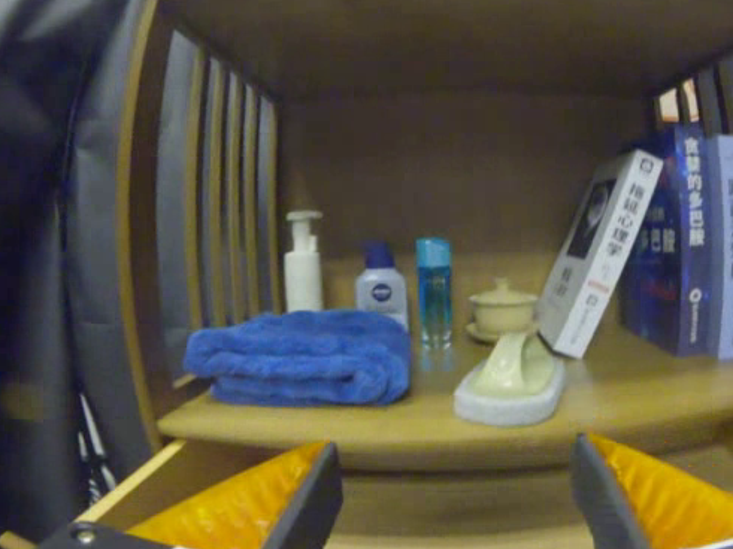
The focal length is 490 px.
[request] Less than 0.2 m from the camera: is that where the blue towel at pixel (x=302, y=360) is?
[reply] no
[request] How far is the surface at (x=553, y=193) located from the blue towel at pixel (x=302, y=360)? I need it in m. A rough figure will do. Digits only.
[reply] 0.44
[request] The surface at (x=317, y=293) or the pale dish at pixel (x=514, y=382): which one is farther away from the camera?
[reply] surface at (x=317, y=293)
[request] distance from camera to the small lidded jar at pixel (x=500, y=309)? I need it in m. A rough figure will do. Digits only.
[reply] 0.54
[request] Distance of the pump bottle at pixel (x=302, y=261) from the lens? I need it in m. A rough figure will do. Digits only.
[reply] 0.58
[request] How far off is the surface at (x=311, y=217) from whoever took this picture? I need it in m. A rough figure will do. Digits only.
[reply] 0.58
